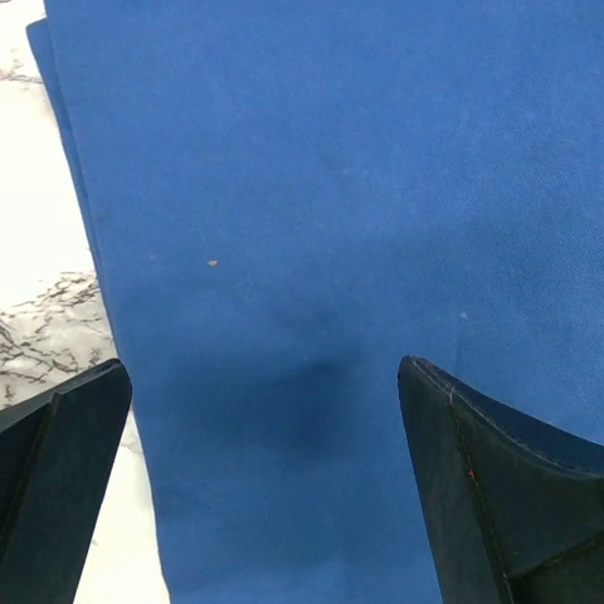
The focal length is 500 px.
Does the blue cloth at (x=330, y=189) lie left or right of the jaws?
Answer: The answer is right.
Please report the distance between the lens and the blue cloth at (x=330, y=189).
Answer: It's about 19.1 cm away.
